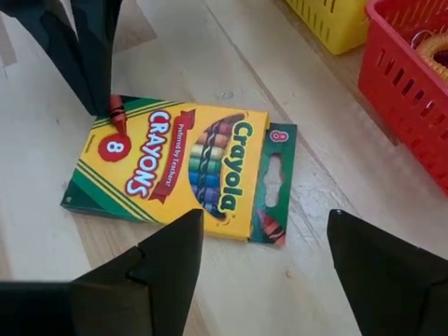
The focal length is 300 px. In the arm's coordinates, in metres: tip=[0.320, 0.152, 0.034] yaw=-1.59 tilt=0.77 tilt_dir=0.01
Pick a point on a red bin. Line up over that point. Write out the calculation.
Red bin: at (443, 103)
Going straight down, the gripper lands at: (260, 243)
Error right in the picture ≈ 0.079 m
Error up in the picture ≈ 0.053 m
Picture right, in the arm's axes = (cos(yaw), sin(yaw)) = (cos(-1.59), sin(-1.59)) = (-0.019, -1.000)
Picture up, in the arm's axes = (-sin(yaw), cos(yaw)) = (1.000, -0.019)
Move = error right * picture right + error up * picture up = 0.079 * (-0.019, -1.000) + 0.053 * (1.000, -0.019) = (0.051, -0.080) m
New position = tip + move = (0.320, 0.152) + (0.051, -0.080) = (0.371, 0.072) m
Distance to move = sqrt(0.051^2 + (-0.080)^2) = 0.095 m
Lined up before the move (within 0.02 m)? 0.095 >= 0.02, so no
